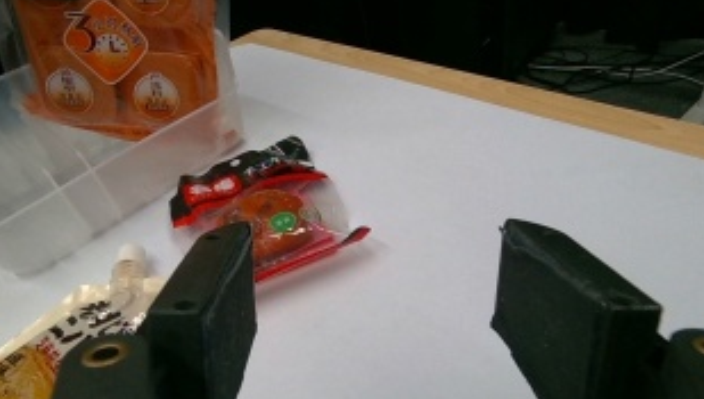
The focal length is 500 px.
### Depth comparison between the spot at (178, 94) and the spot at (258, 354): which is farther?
The spot at (178, 94)

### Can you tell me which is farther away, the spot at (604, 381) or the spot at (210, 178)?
The spot at (210, 178)

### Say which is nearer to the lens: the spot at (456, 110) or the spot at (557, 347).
The spot at (557, 347)

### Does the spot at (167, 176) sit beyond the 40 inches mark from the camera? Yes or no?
No

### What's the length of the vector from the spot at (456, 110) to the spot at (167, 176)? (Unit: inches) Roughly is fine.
10 inches

